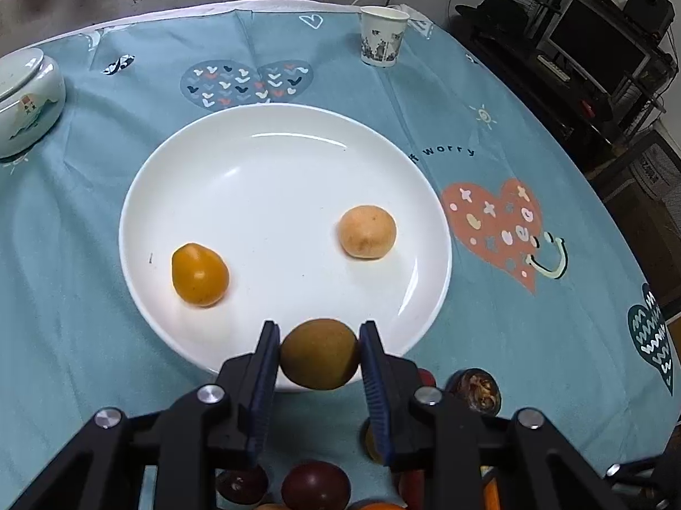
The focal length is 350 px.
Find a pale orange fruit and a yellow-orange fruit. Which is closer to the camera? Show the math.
Pale orange fruit: pixel (368, 231), depth ≈ 25.5 cm
Yellow-orange fruit: pixel (199, 274), depth ≈ 20.7 cm
Compare the depths: 20.7 < 25.5
Closer: yellow-orange fruit
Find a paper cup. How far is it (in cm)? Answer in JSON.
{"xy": [383, 35], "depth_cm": 41.0}
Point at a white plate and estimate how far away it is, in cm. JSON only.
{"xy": [273, 138], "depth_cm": 30.9}
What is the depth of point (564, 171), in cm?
40.6
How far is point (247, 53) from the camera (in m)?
0.410
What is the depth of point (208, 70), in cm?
38.0
